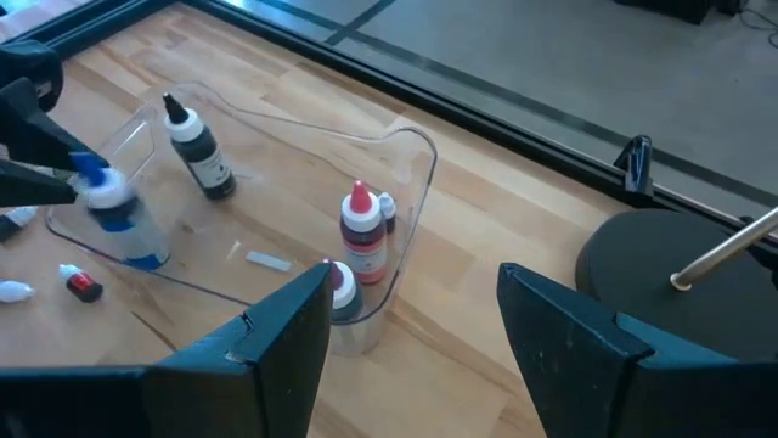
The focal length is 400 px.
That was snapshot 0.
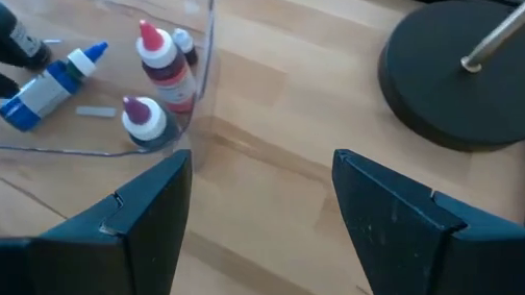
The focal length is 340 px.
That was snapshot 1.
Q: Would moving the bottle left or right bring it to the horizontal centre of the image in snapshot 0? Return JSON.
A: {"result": "right"}
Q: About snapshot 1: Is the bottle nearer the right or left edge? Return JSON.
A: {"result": "left"}
